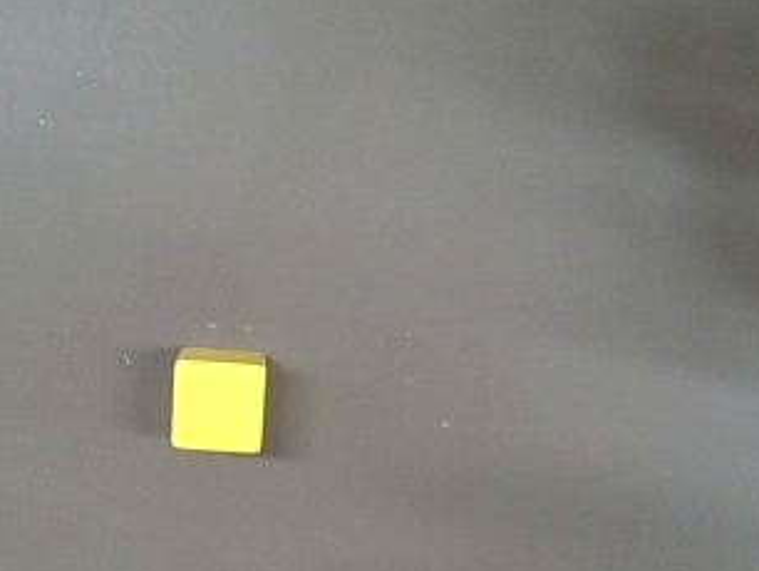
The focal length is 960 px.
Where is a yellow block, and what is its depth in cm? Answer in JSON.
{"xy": [217, 398], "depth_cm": 52.1}
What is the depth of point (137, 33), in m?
0.532
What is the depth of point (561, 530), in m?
0.586
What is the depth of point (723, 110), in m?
0.536
